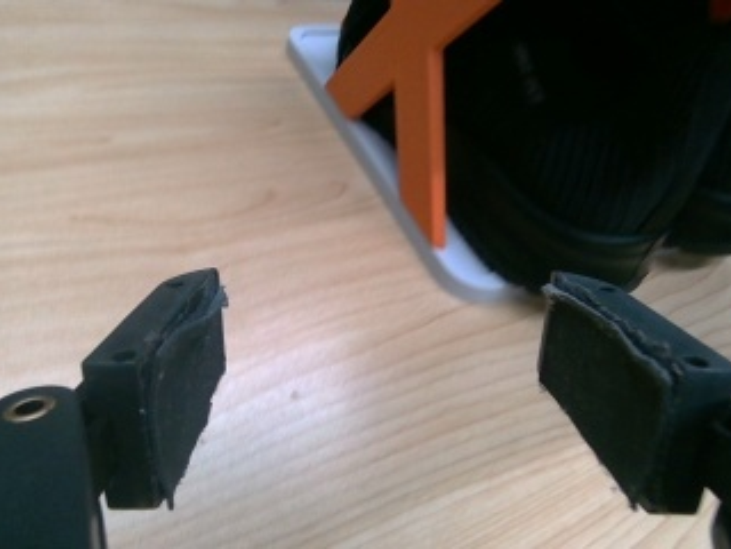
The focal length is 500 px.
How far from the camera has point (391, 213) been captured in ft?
1.11

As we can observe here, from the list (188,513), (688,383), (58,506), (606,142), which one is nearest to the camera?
(58,506)

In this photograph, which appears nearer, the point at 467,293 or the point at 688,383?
the point at 688,383

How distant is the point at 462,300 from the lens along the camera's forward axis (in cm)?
31.3

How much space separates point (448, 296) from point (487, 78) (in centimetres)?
13.1

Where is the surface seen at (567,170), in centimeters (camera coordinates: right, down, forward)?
(11.0, -5.7, 27.6)

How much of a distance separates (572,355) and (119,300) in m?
0.21

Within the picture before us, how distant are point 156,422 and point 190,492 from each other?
0.16 meters

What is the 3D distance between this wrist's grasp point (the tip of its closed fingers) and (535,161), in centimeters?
20.4

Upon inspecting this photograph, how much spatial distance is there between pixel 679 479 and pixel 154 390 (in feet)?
0.25

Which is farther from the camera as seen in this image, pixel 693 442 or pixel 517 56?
pixel 517 56

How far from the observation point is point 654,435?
2.95 inches

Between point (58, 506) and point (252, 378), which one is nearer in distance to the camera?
point (58, 506)

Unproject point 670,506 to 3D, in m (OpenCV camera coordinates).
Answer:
(0.046, 0.035, 0.077)

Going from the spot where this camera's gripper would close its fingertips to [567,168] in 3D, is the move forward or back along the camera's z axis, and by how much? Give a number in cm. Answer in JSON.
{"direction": "forward", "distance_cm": 16.2}

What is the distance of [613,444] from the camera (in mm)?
85

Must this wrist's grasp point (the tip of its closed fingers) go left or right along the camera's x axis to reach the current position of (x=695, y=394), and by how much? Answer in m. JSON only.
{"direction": "right", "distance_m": 0.043}

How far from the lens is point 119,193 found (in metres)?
0.27

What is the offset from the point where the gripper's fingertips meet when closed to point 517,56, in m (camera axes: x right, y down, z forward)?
(0.083, -0.132, 0.173)

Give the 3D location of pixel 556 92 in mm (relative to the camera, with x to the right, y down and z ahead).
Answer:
(106, -101, 281)

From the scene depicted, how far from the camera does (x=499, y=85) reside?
292 millimetres

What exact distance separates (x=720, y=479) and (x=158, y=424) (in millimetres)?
78

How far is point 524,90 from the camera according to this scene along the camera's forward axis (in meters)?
0.29

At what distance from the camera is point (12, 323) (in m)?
0.20

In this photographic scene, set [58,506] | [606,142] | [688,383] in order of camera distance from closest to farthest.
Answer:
[58,506] → [688,383] → [606,142]

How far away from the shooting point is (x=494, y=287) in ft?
1.03
